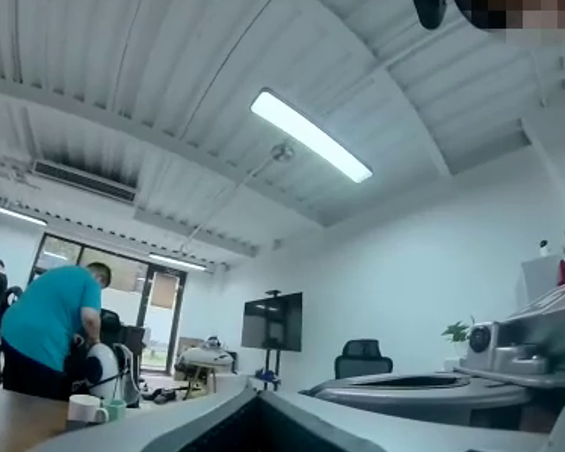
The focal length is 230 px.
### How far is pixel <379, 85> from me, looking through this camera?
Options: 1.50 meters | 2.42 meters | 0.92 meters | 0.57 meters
1.50 meters

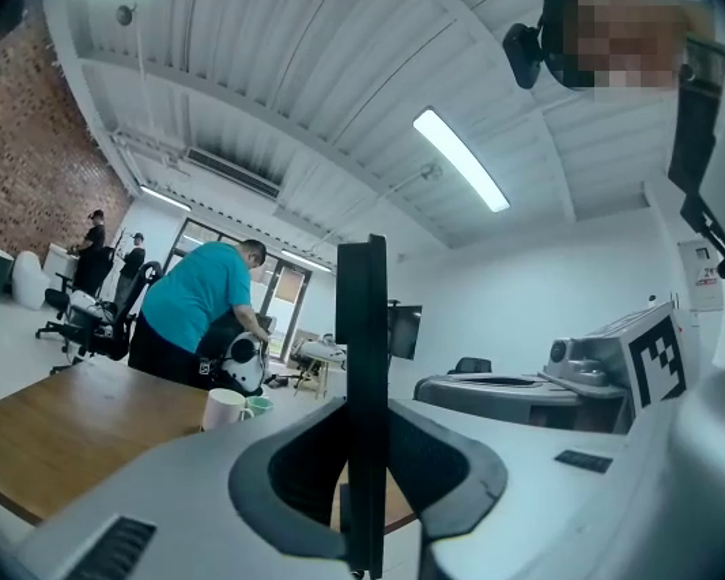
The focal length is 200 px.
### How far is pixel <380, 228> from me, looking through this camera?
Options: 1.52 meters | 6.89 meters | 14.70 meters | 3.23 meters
3.23 meters

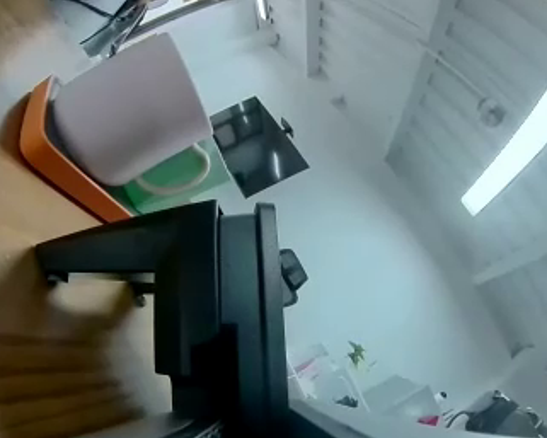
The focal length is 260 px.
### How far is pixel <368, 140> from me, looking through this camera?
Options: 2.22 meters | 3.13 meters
3.13 meters

